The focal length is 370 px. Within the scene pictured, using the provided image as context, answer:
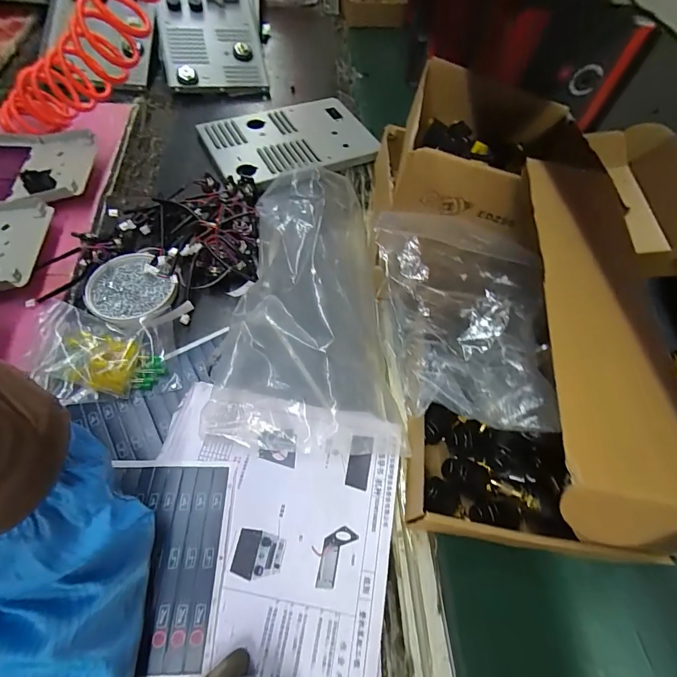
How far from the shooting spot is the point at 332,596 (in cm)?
30.7

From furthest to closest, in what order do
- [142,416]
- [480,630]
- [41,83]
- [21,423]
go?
1. [41,83]
2. [142,416]
3. [480,630]
4. [21,423]

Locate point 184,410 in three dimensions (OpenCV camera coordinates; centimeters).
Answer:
(-15.8, 7.4, 38.2)

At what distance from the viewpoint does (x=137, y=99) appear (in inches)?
27.56

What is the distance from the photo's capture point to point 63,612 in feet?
0.784

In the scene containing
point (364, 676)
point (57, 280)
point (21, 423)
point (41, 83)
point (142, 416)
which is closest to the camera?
point (21, 423)

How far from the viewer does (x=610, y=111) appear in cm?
46.0

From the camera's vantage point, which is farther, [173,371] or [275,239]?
[275,239]

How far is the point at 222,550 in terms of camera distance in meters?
0.319

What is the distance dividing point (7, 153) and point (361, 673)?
79.7 cm

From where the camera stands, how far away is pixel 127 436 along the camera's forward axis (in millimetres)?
369

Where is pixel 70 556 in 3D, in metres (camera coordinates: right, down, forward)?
(-0.166, 0.135, 0.231)

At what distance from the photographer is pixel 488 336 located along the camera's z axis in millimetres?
244

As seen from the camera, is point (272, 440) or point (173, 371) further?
point (173, 371)

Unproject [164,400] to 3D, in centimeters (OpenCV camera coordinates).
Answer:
(-18.3, 6.5, 39.1)

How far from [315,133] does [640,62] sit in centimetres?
44.8

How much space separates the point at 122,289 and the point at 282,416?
0.867ft

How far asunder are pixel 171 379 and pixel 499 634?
387 millimetres

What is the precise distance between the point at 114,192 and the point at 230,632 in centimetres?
58.1

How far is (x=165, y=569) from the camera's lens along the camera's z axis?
30.6 centimetres

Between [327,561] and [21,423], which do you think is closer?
[21,423]

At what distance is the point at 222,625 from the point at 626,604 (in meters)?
0.349

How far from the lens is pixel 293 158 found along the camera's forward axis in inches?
24.28
